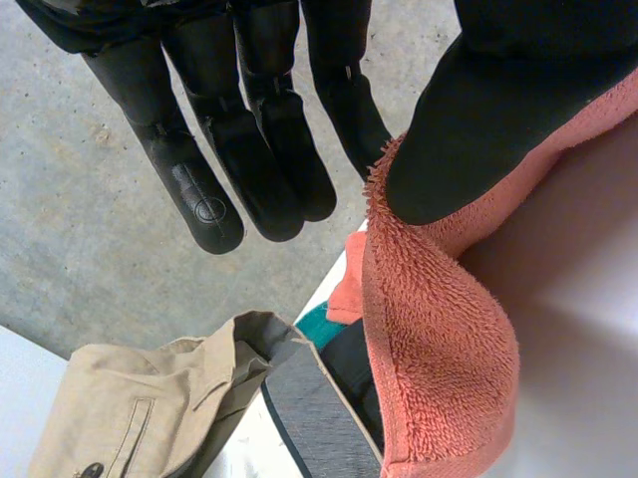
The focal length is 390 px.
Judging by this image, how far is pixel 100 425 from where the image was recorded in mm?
313

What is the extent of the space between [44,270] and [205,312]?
24.8cm

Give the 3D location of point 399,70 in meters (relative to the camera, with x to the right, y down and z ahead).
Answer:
(0.134, -0.291, 0.657)

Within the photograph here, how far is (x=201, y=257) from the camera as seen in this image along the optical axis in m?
0.630

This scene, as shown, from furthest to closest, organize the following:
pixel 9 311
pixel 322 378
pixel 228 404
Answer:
pixel 9 311, pixel 228 404, pixel 322 378

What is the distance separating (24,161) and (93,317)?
25.1 centimetres

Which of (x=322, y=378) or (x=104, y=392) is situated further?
(x=104, y=392)

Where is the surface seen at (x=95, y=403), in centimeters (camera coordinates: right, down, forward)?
(-18.8, 13.6, 32.5)

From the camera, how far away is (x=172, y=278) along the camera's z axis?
2.051 ft

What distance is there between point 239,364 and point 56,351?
1.324 feet

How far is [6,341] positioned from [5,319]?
0.041 m

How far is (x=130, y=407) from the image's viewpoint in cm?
32.3

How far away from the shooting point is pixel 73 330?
60.5 cm

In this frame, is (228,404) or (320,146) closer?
(228,404)

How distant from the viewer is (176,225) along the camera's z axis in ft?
2.026

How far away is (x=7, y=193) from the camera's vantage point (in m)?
0.568

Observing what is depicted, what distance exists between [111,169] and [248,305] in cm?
29.9

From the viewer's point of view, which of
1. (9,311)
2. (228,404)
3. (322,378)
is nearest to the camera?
(322,378)

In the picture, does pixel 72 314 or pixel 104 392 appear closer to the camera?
pixel 104 392

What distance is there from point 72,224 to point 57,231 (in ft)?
0.078

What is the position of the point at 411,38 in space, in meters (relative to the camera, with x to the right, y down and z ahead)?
(0.154, -0.344, 0.655)

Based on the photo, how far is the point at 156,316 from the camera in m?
0.627

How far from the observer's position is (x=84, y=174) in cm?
58.4
